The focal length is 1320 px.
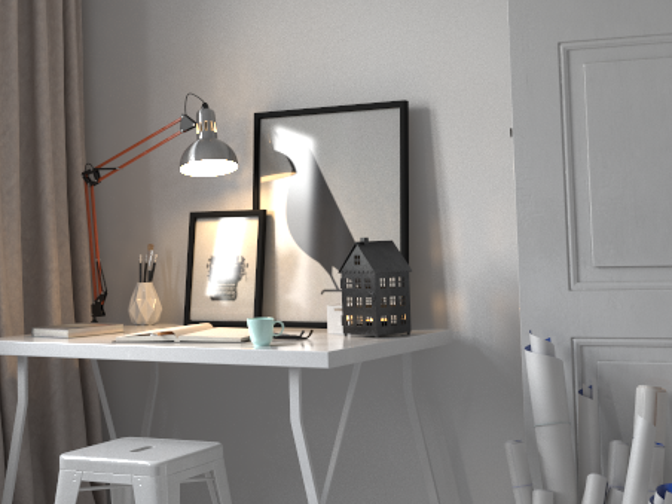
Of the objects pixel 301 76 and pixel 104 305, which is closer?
pixel 301 76

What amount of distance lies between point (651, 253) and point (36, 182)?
183 centimetres

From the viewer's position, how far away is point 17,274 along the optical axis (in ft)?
12.6

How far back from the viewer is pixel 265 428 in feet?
12.7

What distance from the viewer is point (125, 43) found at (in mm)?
4098

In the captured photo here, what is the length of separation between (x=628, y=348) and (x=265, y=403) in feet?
3.72

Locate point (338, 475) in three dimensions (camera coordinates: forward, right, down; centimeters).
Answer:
(375, 0, 62)

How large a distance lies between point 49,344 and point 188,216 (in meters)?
0.75

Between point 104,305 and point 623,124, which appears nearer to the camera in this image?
point 623,124

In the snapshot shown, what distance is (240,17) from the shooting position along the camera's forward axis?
12.7 feet

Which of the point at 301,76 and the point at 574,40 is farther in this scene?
the point at 301,76

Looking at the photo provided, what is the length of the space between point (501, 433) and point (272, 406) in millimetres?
707

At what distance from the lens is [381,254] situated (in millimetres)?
3350

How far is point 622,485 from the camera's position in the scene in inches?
123

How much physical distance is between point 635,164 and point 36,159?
178 cm

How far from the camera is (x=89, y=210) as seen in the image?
3.95 m

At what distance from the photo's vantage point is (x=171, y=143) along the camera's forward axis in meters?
4.02

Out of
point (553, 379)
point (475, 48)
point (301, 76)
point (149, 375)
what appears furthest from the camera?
point (149, 375)

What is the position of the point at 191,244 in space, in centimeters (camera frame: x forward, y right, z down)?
(386, -43, -2)

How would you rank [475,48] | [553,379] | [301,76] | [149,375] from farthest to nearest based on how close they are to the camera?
[149,375]
[301,76]
[475,48]
[553,379]

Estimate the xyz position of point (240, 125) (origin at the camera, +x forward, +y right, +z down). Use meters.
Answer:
(3.89, -0.28, -0.37)

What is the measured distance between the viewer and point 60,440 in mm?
3895

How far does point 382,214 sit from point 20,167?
116cm
